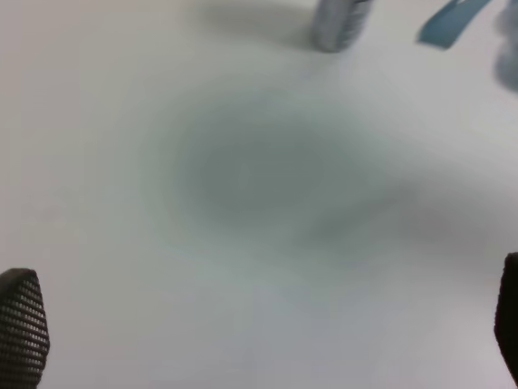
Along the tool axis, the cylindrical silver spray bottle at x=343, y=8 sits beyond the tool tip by 414 mm.
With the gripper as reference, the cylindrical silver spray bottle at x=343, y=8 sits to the right.
